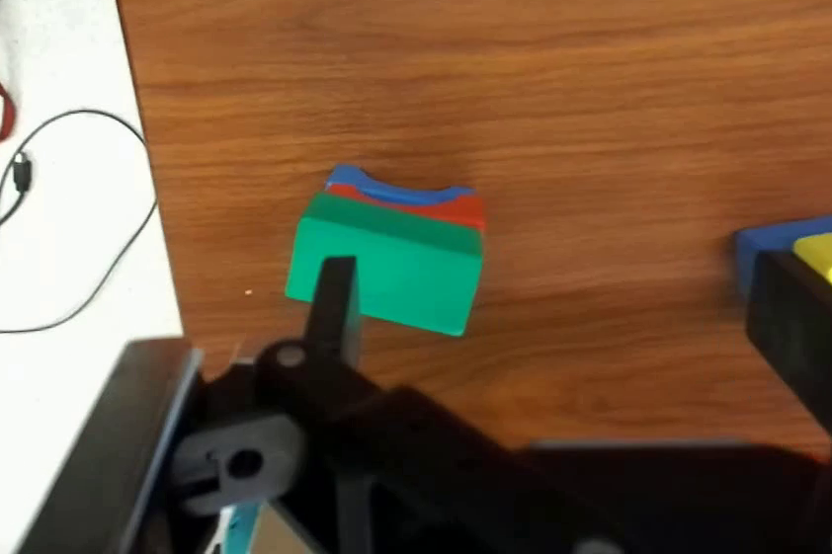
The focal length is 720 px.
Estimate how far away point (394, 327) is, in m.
0.33
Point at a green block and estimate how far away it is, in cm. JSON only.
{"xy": [419, 254], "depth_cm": 22.7}
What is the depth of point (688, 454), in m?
0.09
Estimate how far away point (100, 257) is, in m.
1.07
